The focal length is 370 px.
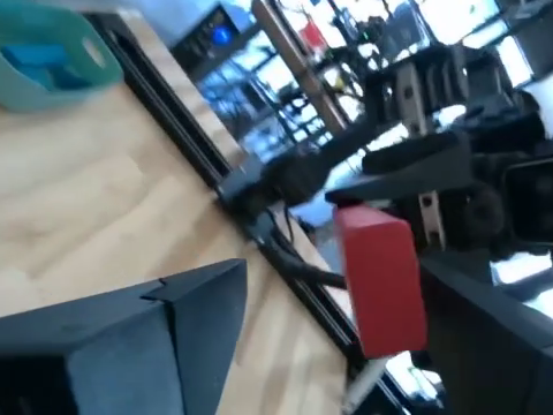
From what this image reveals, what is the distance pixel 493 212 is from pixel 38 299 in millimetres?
365

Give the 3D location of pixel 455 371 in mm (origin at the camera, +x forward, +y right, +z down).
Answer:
(79, 39, 36)

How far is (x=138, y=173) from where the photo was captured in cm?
51.7

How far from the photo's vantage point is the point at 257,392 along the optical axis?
49.3 cm

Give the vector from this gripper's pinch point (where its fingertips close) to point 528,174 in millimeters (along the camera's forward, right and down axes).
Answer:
(78, 116, -37)

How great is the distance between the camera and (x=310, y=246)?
81.6 cm

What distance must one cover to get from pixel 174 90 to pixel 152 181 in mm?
225

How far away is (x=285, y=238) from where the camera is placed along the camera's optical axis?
28.09 inches

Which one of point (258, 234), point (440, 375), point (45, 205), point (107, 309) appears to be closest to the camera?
point (107, 309)

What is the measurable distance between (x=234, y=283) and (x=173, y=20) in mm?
3344

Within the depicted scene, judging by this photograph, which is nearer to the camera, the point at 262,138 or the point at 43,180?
the point at 43,180

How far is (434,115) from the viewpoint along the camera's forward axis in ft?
0.688

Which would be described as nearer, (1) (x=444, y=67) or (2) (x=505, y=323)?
(2) (x=505, y=323)

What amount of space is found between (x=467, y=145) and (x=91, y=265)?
0.371 m

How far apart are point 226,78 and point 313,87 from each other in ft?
3.811

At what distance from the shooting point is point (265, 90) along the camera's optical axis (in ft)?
10.067

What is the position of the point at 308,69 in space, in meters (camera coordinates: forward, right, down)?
(1.787, 0.154, -0.660)

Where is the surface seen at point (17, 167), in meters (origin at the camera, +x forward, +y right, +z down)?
(0.383, -0.257, -0.040)

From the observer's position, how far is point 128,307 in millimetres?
65

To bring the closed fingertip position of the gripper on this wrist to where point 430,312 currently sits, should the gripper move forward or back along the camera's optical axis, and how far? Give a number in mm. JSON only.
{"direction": "back", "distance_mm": 19}

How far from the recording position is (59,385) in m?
0.037

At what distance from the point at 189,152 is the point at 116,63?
170 mm

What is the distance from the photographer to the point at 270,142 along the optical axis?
2.997 metres

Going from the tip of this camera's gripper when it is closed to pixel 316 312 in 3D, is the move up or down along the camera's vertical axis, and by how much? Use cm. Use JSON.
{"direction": "down", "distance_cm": 18.0}

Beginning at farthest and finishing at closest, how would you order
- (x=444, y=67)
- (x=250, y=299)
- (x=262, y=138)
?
(x=262, y=138), (x=250, y=299), (x=444, y=67)

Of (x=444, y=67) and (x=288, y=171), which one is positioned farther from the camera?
(x=288, y=171)

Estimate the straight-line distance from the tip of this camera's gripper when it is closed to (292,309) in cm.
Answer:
57.1
